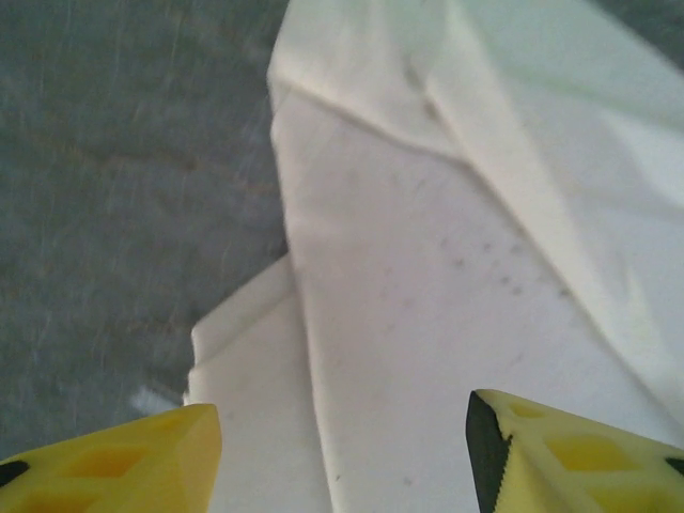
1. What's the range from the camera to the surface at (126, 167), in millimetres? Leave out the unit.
149
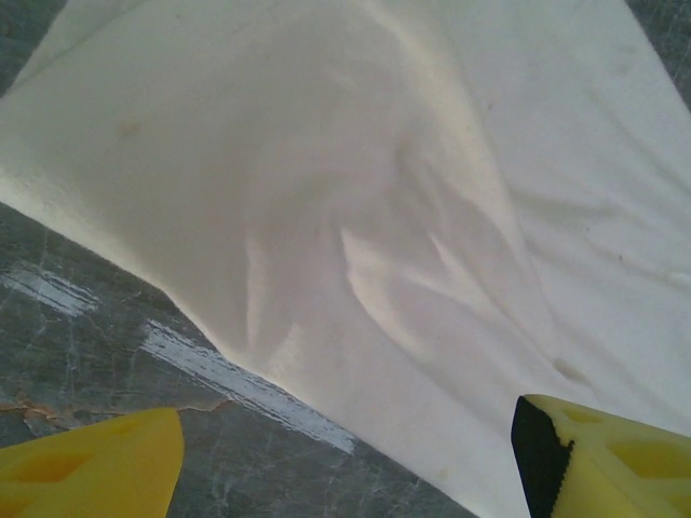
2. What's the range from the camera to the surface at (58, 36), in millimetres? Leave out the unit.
111
